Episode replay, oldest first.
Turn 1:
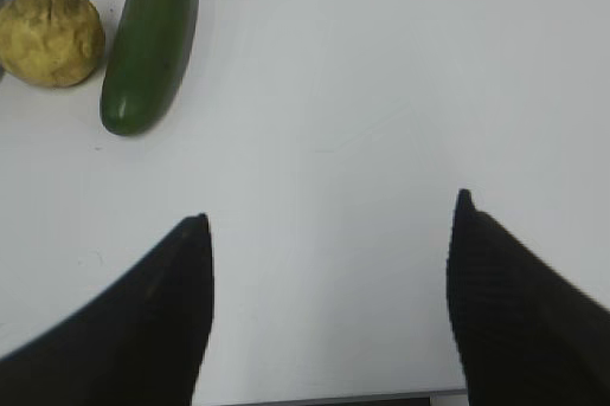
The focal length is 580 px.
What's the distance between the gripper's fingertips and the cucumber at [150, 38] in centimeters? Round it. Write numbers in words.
thirty-two centimetres
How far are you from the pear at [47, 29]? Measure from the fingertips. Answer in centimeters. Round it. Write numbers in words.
thirty-four centimetres
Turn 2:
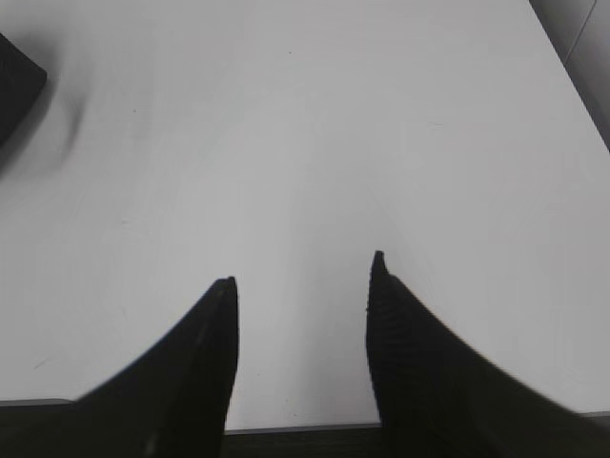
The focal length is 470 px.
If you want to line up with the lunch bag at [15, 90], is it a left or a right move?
left
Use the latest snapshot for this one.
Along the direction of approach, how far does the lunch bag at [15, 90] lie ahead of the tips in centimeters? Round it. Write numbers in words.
thirty-six centimetres
